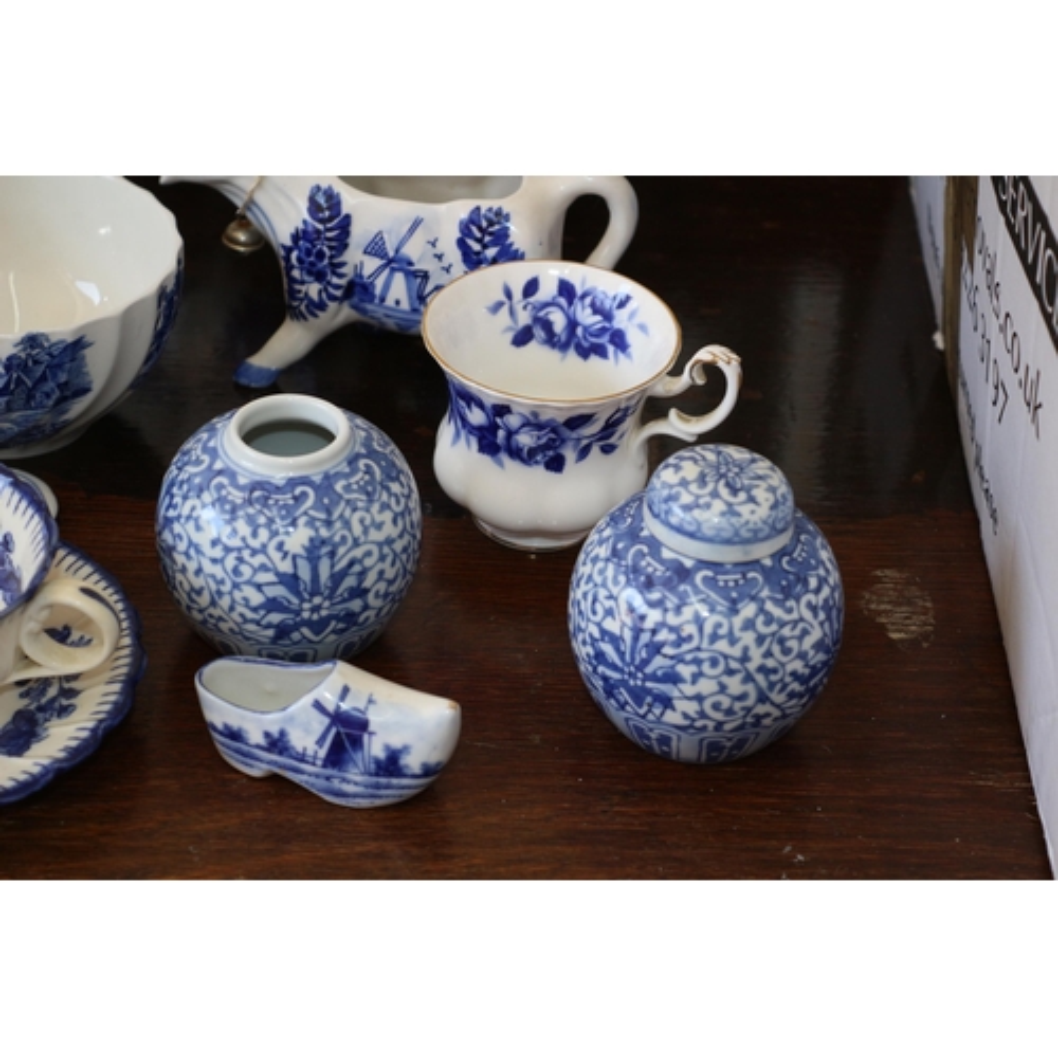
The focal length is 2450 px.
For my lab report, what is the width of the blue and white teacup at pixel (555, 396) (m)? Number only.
0.098
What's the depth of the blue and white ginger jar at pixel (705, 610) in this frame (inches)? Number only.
29.1
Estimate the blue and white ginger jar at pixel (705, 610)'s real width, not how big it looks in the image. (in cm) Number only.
8.3
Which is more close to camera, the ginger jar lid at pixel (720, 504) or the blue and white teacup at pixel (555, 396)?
ginger jar lid
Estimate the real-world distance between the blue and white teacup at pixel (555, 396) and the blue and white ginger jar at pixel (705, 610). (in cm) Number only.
15.7
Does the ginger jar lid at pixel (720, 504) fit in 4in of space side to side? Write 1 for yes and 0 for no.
1
